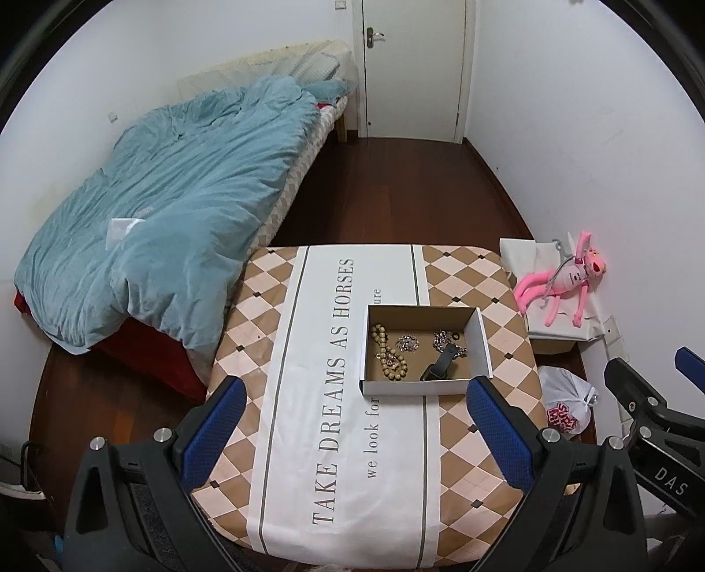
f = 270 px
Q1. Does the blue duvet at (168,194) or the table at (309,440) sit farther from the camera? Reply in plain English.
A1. Measured from the camera, the farther of the blue duvet at (168,194) and the table at (309,440) is the blue duvet.

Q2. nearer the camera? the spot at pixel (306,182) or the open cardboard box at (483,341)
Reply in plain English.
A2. When the spot at pixel (306,182) and the open cardboard box at (483,341) are compared by distance to the camera, the closer is the open cardboard box at (483,341).

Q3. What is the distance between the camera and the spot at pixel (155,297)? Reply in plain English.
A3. The range from the camera to the spot at pixel (155,297) is 35.6 cm.

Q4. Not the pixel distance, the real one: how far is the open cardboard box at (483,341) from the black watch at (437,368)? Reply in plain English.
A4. A straight line from the open cardboard box at (483,341) to the black watch at (437,368) would be 7.6 cm long.

